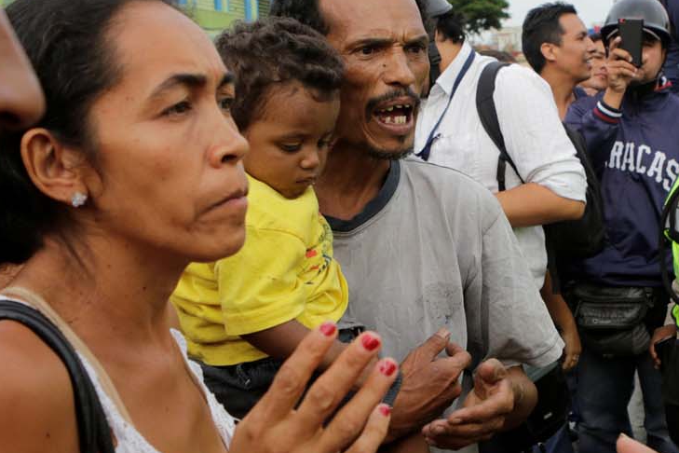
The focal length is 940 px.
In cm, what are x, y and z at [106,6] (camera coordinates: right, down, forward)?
(-42, -40, 176)

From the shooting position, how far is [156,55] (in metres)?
1.75

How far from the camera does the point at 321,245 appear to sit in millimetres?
2630

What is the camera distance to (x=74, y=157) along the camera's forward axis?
1735 mm

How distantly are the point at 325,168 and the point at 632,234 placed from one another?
2.66 m

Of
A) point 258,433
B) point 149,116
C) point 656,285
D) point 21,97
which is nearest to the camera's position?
point 21,97

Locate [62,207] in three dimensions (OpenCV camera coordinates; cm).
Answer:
(-50, -4, 178)

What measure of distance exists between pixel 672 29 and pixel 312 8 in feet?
12.9

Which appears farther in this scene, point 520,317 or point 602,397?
point 602,397

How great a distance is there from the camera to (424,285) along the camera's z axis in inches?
103

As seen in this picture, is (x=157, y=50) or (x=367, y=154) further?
(x=367, y=154)

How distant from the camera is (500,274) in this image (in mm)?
2763

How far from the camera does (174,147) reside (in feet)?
5.77

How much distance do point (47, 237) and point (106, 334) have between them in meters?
0.21

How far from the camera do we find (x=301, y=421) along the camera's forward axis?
57.2 inches

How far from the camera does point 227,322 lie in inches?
100

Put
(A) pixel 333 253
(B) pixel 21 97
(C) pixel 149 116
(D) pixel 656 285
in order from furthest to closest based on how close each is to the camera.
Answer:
(D) pixel 656 285, (A) pixel 333 253, (C) pixel 149 116, (B) pixel 21 97

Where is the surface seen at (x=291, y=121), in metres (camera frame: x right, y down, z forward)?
(-0.13, -0.29, 2.61)

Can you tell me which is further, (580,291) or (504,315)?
(580,291)

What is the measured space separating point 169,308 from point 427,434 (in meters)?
0.82

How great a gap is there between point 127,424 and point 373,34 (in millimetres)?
1575

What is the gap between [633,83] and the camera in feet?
16.9

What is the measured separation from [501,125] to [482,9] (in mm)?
67283
